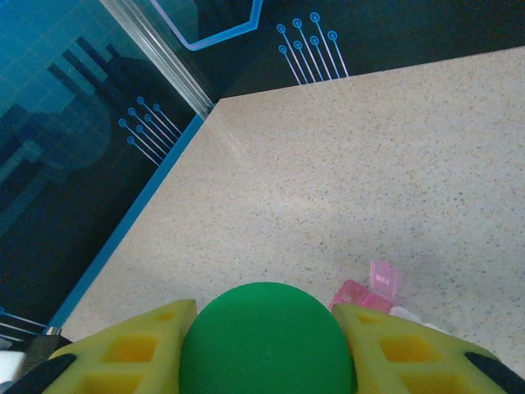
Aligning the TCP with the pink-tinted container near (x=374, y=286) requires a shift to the right.
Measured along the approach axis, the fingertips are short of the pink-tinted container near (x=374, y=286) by 184 mm.
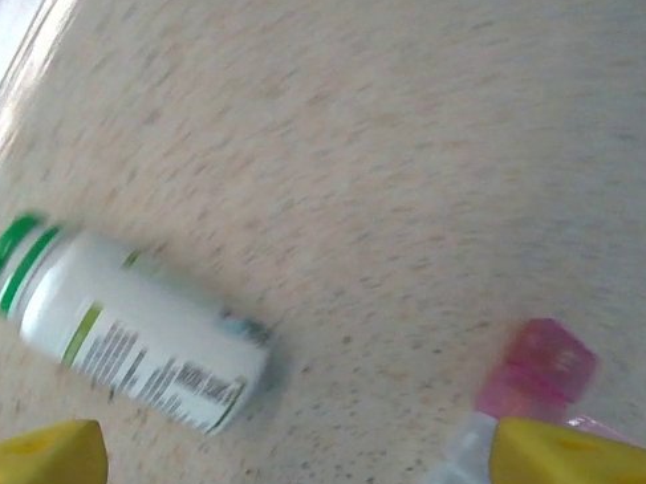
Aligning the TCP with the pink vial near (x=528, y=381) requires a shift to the right.
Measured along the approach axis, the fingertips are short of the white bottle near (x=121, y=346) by 82 mm.
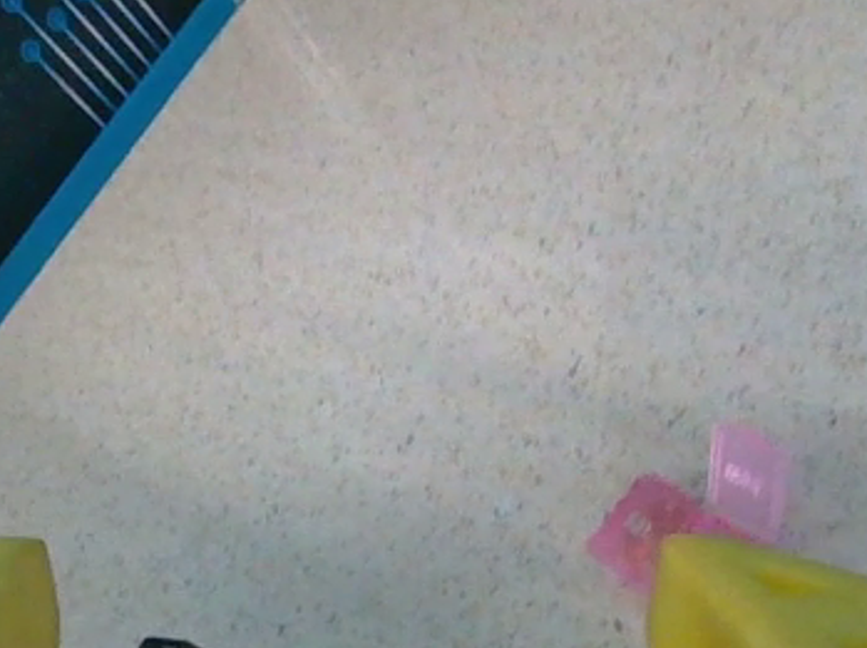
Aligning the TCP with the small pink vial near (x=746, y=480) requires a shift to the right.
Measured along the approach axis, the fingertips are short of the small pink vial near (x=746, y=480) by 195 mm.
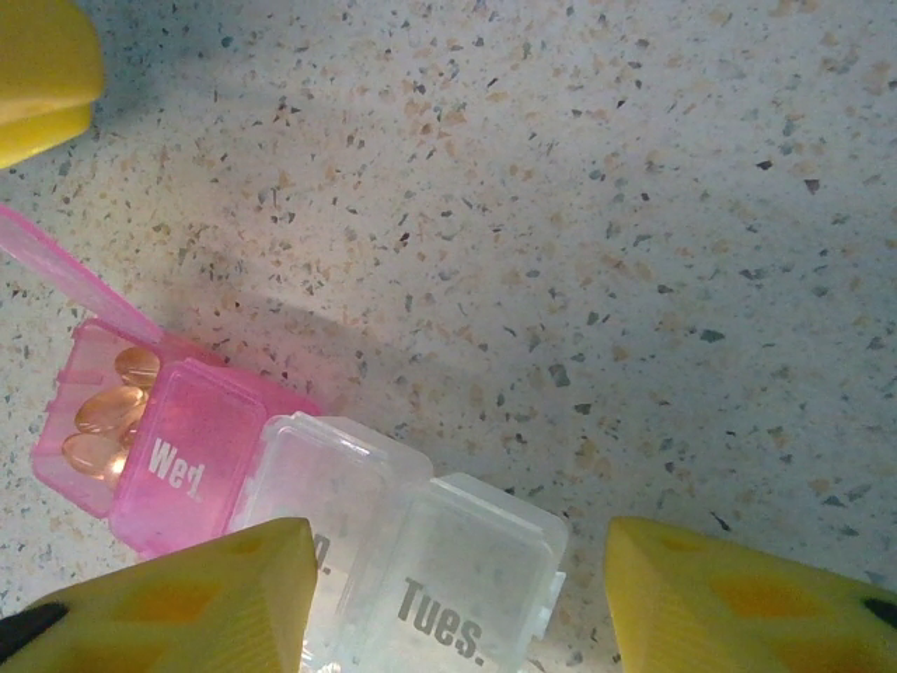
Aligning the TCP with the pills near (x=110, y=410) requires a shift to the left.
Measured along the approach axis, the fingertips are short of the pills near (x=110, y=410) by 29 mm.
